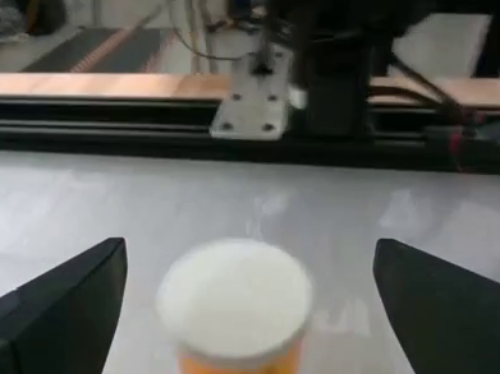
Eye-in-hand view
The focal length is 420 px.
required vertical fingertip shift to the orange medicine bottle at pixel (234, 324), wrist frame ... Down 1.8 centimeters.
